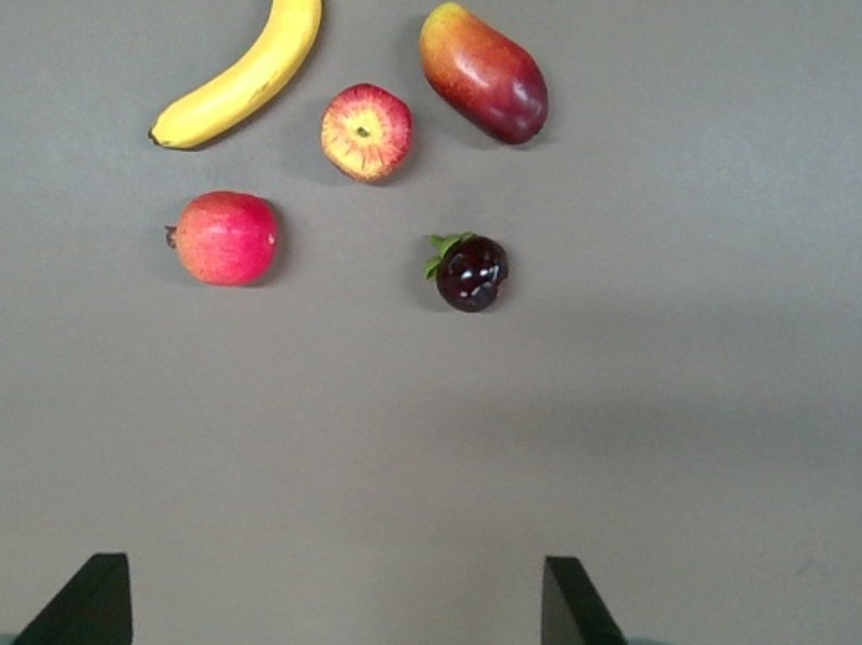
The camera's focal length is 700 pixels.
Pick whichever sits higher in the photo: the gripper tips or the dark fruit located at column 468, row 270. the dark fruit located at column 468, row 270
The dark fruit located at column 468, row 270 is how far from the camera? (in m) 0.54
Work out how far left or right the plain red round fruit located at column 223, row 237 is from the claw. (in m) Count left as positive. 0.11
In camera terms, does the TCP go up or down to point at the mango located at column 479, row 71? up
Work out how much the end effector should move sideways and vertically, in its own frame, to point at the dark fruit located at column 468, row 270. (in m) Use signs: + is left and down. [-0.08, -0.07]
